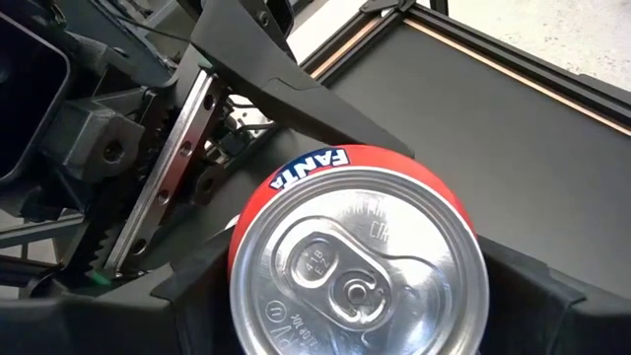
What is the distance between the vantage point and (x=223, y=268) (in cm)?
8.0

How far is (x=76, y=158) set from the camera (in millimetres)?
94

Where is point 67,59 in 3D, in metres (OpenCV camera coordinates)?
(-0.074, -0.036, 0.094)

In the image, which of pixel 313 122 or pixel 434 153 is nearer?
pixel 313 122

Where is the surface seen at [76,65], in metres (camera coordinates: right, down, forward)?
(-0.074, -0.035, 0.096)

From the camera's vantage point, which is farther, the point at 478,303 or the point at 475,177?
the point at 475,177

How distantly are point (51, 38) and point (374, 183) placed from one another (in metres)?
0.100

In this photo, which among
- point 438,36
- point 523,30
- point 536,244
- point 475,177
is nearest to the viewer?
point 536,244

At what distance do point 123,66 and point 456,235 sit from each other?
10.9cm

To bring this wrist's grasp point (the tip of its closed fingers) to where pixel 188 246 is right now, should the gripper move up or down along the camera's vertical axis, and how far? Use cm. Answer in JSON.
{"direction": "down", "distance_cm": 9.3}

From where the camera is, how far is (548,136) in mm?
368

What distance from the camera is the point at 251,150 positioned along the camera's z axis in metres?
0.564

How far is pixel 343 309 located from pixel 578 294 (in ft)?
0.152

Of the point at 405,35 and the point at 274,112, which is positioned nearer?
the point at 274,112

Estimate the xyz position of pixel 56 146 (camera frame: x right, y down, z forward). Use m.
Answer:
(-0.079, -0.010, 0.095)

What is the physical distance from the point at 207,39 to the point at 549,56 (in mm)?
1588

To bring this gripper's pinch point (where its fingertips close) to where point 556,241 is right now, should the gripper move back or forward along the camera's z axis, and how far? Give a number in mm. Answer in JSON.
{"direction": "forward", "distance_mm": 214}

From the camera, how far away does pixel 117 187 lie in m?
0.108

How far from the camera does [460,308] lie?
68mm

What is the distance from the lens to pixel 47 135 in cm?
9.7

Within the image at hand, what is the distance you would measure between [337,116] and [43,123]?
0.290ft

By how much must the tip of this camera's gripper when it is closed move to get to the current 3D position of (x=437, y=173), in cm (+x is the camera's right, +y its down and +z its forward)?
(14.2, -2.8, 29.8)

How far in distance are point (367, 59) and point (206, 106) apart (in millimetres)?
480

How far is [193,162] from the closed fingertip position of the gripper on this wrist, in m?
0.065

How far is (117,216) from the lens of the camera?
11.2 cm

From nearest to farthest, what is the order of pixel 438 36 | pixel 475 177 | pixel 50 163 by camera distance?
pixel 50 163, pixel 475 177, pixel 438 36

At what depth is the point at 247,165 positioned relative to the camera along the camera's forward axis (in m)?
0.563
